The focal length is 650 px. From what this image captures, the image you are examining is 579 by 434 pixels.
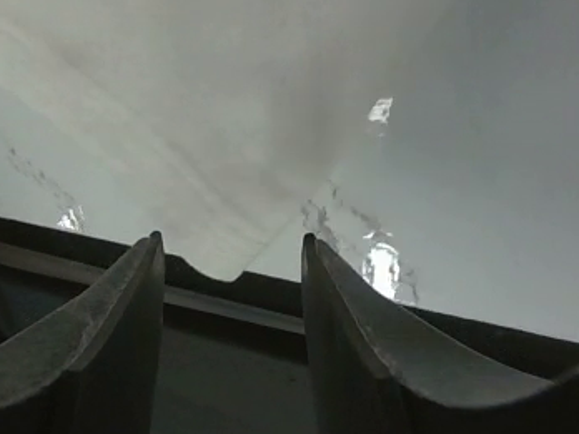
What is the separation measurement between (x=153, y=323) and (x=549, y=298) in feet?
0.348

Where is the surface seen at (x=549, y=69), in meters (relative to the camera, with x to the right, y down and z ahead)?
(0.057, -0.033, 0.144)

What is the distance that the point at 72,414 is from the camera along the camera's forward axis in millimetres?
69

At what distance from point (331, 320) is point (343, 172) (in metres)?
0.081

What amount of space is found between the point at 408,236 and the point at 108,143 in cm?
10.0

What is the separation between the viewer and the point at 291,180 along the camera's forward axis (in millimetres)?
189

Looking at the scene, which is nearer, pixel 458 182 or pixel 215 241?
pixel 458 182

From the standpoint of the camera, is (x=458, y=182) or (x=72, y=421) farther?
(x=458, y=182)

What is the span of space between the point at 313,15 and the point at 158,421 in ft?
0.643

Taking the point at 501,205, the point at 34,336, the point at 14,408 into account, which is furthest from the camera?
the point at 501,205

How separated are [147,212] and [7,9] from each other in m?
0.080

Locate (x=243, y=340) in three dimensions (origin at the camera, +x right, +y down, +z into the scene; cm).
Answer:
(-1.7, 4.4, 23.7)

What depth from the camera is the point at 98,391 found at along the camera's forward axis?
0.081 metres

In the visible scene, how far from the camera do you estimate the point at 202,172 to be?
0.201m

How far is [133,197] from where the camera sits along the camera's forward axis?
0.219 m

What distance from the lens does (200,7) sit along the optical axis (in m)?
0.169

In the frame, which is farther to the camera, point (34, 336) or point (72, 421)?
point (34, 336)

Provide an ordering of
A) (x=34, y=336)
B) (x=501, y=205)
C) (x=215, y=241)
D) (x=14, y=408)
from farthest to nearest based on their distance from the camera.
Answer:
(x=215, y=241)
(x=501, y=205)
(x=34, y=336)
(x=14, y=408)

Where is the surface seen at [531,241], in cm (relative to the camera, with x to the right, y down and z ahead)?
(6.1, 0.6, 17.0)

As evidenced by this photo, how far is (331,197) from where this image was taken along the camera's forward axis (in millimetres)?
187

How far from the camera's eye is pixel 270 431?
0.837ft

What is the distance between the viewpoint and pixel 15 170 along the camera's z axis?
23.8 centimetres

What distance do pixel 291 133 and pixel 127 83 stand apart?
0.055 meters
